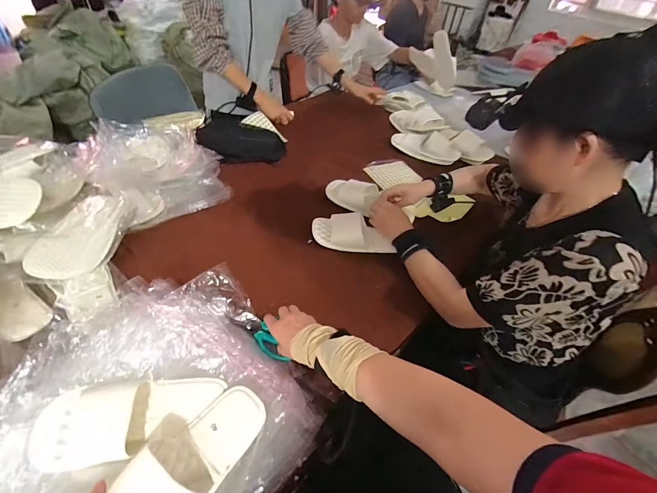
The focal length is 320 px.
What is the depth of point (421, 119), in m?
1.217
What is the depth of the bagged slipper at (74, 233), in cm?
63.7
